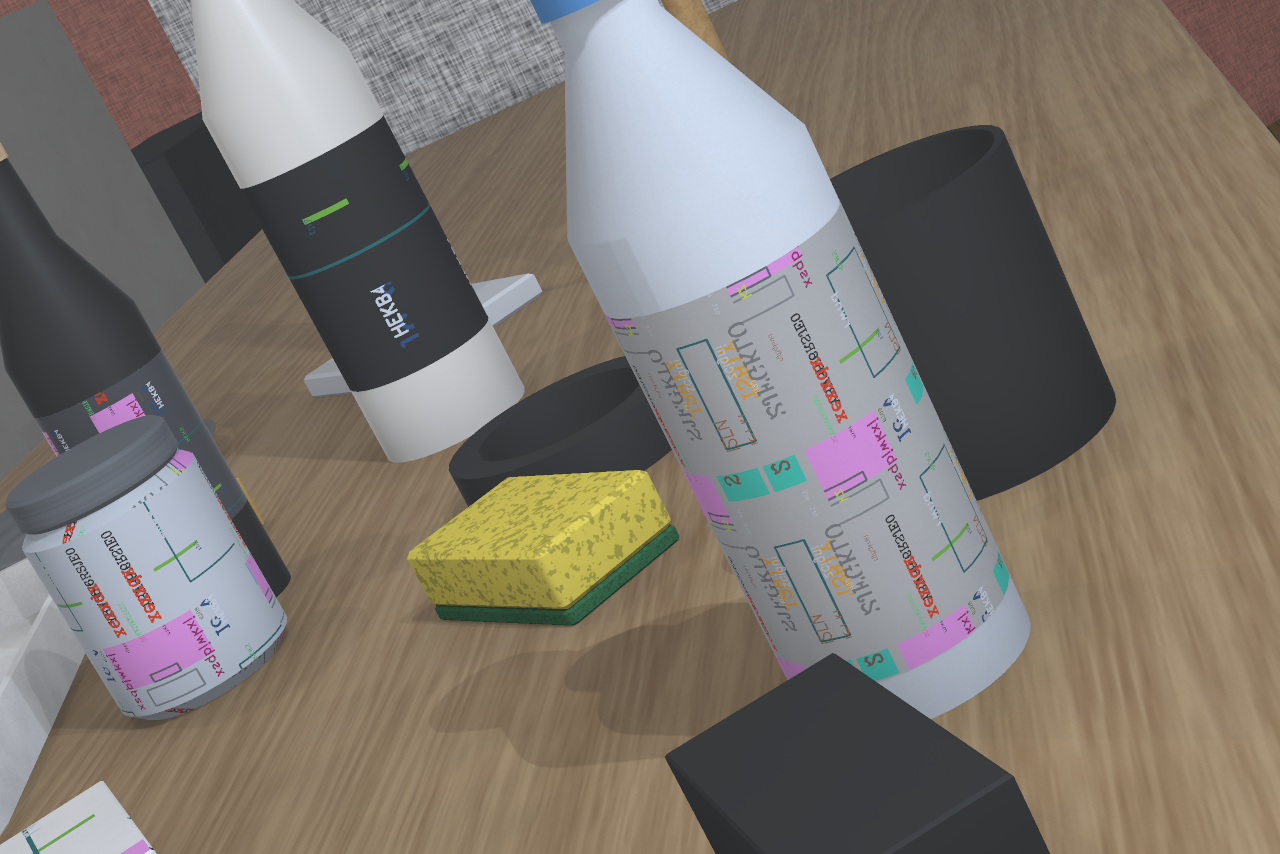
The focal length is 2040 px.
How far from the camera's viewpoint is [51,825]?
660 millimetres

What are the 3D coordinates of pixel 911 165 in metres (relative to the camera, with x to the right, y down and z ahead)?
(0.090, -0.087, 0.678)

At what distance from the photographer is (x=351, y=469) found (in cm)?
102.1

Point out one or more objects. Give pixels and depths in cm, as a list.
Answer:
- jar [147,569]: 77.3 cm

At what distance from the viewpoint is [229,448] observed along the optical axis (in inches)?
47.13

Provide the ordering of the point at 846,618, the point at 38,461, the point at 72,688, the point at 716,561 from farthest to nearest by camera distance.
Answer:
the point at 38,461, the point at 72,688, the point at 716,561, the point at 846,618

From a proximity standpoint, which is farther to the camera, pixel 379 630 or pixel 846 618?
pixel 379 630

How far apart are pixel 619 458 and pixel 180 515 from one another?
170mm

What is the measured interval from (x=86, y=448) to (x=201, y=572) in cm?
7.4

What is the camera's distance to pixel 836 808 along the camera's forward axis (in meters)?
0.424

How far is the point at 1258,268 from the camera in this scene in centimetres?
70.2

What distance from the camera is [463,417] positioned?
972 millimetres

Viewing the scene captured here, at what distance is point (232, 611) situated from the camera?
31.15 inches

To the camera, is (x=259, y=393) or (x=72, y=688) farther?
(x=259, y=393)

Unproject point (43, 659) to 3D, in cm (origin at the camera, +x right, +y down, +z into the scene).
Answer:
(-25.8, 10.1, 88.5)

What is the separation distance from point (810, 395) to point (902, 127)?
2.256 feet

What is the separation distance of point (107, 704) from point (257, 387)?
0.496 m

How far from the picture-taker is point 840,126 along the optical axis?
123.4 centimetres
